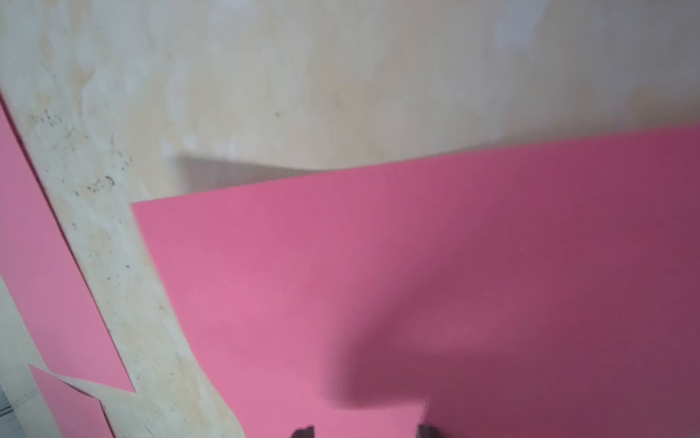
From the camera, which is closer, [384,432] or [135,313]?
[384,432]

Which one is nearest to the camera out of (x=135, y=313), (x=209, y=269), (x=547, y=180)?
(x=547, y=180)

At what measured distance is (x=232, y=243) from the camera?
0.113 m

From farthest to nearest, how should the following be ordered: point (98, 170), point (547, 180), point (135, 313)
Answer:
1. point (135, 313)
2. point (98, 170)
3. point (547, 180)

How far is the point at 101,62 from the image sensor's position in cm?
13.2

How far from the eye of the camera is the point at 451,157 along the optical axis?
6.8 cm

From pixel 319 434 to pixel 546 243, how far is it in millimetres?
96

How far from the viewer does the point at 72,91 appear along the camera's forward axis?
0.492 feet

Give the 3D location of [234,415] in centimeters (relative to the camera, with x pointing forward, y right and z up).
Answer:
(15.0, -5.2, -8.3)

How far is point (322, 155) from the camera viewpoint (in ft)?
0.285

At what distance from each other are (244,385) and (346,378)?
0.054 metres

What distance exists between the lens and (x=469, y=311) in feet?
0.241

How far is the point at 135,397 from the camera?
0.216 m

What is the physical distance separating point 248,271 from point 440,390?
0.222 feet

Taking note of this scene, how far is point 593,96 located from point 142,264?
0.175m

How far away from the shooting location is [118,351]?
0.209 metres

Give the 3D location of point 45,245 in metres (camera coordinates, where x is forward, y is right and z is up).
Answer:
(0.225, -0.193, -0.017)

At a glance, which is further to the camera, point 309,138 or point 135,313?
point 135,313

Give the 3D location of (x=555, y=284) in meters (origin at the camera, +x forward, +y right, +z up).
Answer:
(0.063, 0.040, -0.012)

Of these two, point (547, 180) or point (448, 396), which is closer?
point (547, 180)

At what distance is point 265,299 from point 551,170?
0.088 m

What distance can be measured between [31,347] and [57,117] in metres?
0.292

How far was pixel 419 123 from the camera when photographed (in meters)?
0.071
